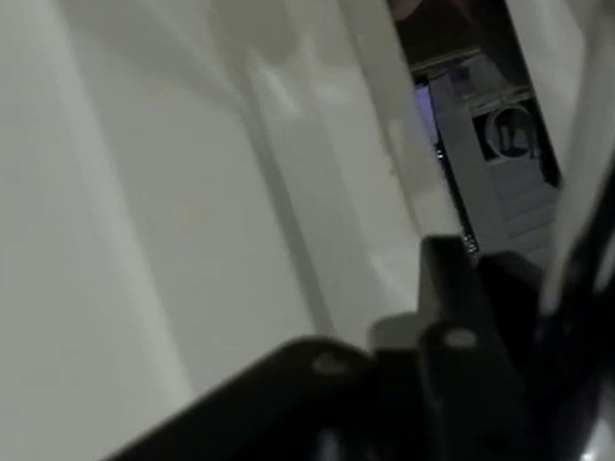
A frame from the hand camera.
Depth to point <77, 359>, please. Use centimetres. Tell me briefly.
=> Roughly 18.0 centimetres from the viewpoint.
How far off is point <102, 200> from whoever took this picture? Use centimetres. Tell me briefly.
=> It's about 18.1 centimetres away.
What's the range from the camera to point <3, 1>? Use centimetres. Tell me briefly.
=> Estimated at 17.6 centimetres.
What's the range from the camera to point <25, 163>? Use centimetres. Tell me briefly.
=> Approximately 17.7 centimetres.
